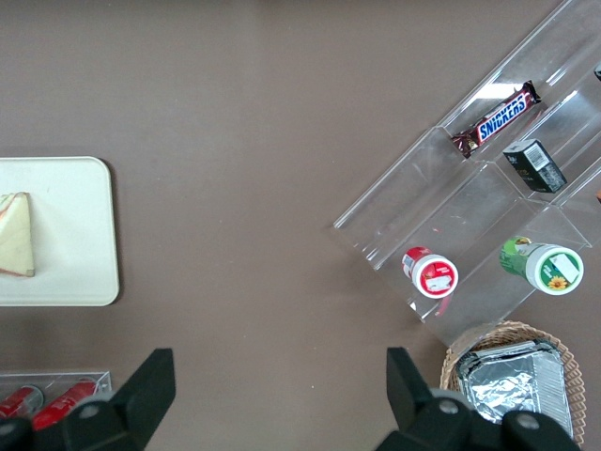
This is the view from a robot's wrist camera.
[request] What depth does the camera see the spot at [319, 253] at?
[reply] About 0.614 m from the camera.
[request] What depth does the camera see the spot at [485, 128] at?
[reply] About 0.518 m from the camera.
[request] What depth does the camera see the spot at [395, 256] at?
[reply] About 0.605 m from the camera.
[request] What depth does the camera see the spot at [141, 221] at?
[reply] About 0.616 m from the camera.
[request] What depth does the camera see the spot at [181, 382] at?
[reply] About 0.676 m from the camera.
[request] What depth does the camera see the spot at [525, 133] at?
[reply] About 0.554 m from the camera.
